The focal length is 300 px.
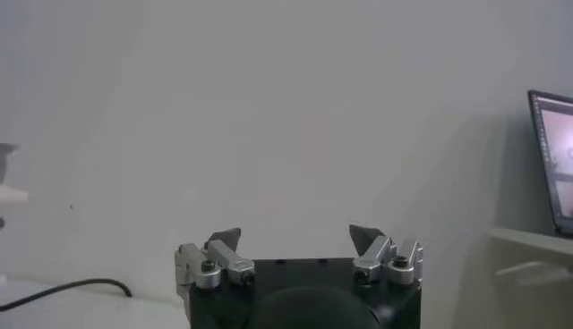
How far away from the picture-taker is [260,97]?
1.656 feet

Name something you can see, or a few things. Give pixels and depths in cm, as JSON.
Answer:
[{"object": "laptop", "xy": [551, 156], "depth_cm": 46.6}]

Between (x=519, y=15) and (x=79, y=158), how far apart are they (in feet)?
2.693

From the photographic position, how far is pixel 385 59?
0.516 metres

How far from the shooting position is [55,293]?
45.6 cm

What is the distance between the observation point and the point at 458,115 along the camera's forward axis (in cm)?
52.2

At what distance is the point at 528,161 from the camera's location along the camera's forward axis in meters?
0.525

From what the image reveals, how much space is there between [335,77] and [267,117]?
0.138 meters

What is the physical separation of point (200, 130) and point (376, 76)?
12.50 inches

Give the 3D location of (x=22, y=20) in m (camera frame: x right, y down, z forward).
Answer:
(-0.447, -0.252, 0.493)

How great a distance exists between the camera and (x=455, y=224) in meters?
0.513

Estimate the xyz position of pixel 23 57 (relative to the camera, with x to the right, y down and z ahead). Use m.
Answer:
(-0.446, -0.189, 0.492)

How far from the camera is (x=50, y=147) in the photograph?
0.491 metres

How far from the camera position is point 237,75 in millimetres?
504

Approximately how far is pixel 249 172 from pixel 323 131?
14.4 centimetres
